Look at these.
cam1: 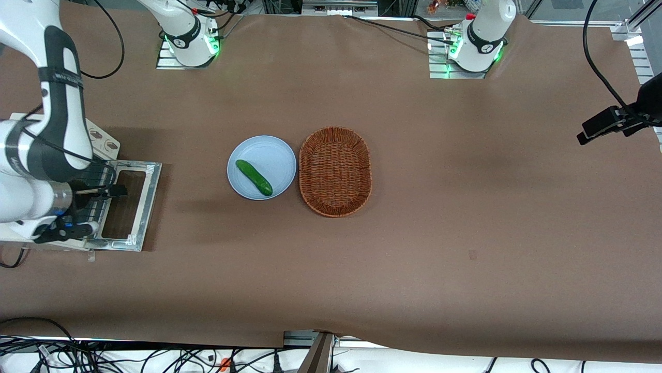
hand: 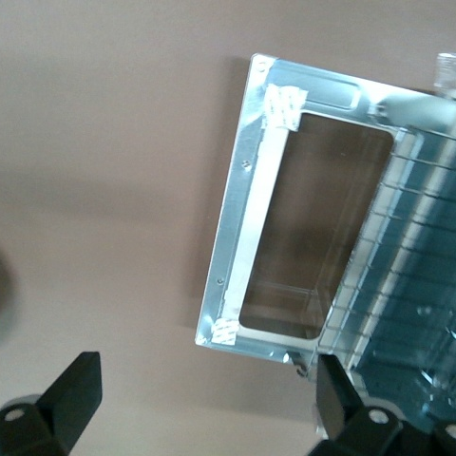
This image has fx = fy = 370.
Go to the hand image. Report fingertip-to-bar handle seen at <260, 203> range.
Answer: 19.1 centimetres
